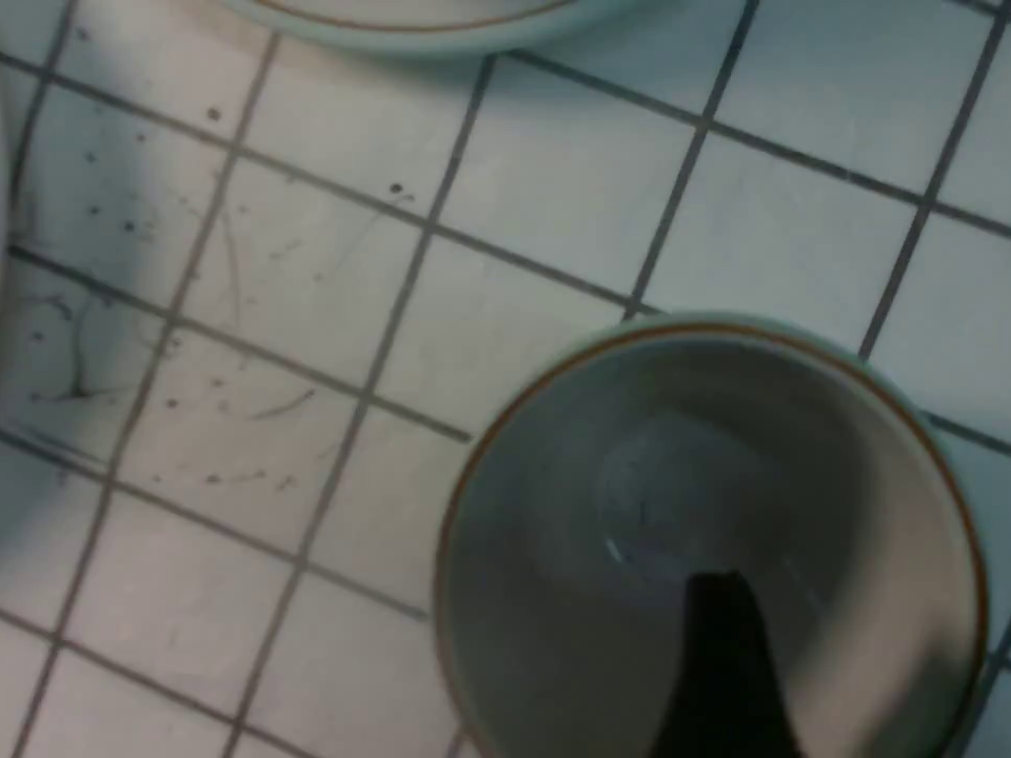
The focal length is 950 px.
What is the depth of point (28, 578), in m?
0.22
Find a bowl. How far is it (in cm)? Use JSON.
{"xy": [704, 449], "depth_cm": 19.9}
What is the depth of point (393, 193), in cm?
21.0
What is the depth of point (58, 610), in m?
0.22
